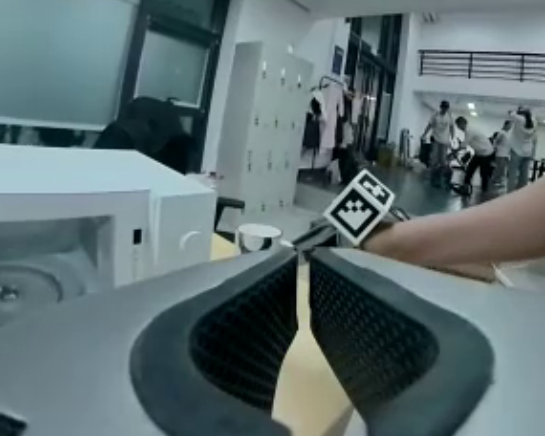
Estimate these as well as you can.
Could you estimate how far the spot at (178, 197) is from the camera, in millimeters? 409
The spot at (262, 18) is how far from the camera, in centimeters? 280
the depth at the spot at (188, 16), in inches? 101
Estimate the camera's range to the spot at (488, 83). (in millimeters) 3392
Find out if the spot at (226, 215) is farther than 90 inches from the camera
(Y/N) Y
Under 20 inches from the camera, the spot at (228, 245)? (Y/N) N
